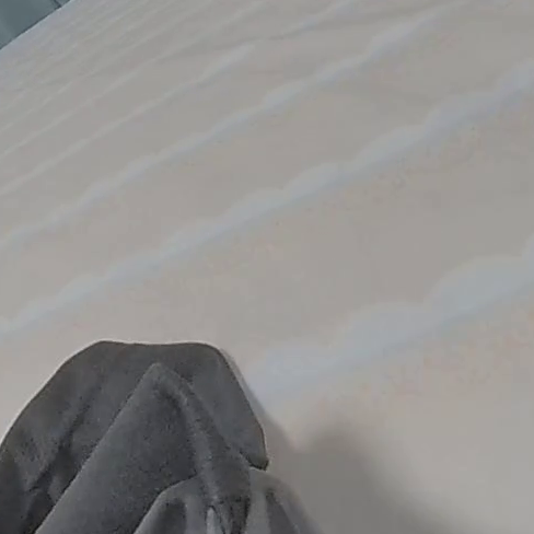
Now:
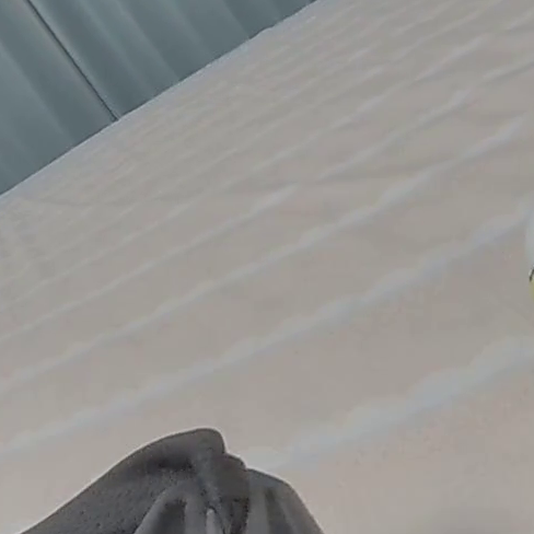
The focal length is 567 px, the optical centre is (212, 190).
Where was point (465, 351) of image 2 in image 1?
[512, 233]
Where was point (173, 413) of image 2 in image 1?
[97, 323]
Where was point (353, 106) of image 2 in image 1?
out of view
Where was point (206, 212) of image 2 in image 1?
[150, 82]
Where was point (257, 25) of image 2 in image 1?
out of view
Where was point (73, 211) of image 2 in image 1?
[7, 99]
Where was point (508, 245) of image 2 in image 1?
out of view
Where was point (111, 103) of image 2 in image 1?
out of view
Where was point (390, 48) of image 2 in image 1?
out of view
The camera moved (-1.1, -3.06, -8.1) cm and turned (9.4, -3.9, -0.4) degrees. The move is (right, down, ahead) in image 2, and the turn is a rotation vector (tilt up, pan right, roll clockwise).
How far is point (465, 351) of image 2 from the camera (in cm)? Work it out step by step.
Match in image 1: (512, 233)
Lens distortion: too large to triangulate
Depth by eye ≈ 21.8 cm
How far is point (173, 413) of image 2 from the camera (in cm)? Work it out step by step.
Match in image 1: (97, 323)
Lens distortion: too large to triangulate
Depth by eye ≈ 29.3 cm
